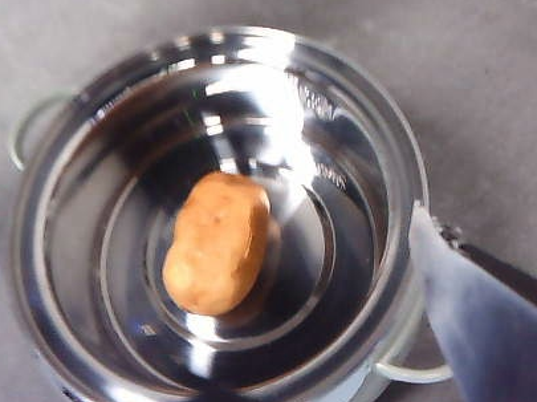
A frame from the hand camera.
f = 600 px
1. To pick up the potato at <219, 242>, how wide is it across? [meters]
roughly 0.056 meters
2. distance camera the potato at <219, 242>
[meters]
roughly 0.354 meters
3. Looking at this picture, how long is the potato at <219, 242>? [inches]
roughly 3.4 inches
